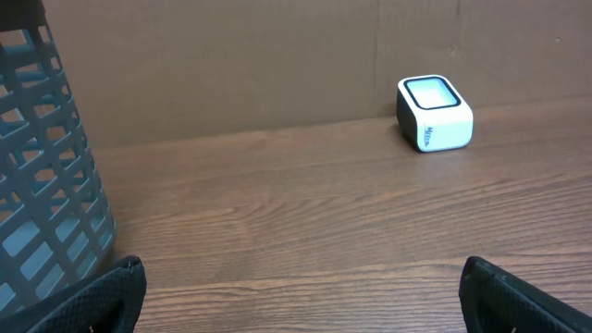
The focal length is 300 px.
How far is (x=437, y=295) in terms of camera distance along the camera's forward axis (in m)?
0.27

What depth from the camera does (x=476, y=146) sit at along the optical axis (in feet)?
1.57

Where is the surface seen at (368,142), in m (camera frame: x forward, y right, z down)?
(0.528, 0.125, -0.043)

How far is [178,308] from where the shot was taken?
0.920 feet

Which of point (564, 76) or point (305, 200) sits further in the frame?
point (564, 76)

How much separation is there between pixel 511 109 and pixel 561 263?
1.341ft

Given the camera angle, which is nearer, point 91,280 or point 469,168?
point 91,280

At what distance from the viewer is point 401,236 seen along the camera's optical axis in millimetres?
331

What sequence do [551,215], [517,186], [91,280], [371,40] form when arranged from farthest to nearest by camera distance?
[371,40], [517,186], [551,215], [91,280]

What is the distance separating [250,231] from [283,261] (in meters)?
0.07

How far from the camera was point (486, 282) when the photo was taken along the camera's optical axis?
0.07 meters

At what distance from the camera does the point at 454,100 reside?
1.560 feet

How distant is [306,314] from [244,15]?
49.7 cm

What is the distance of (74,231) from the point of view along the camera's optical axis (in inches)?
9.52

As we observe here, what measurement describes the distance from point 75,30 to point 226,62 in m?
0.28

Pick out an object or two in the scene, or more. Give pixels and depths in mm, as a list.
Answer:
- brown cardboard backdrop (232, 65): 578 mm

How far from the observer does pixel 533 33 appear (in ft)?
1.81

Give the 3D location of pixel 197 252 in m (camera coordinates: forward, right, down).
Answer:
(0.341, -0.114, 0.096)
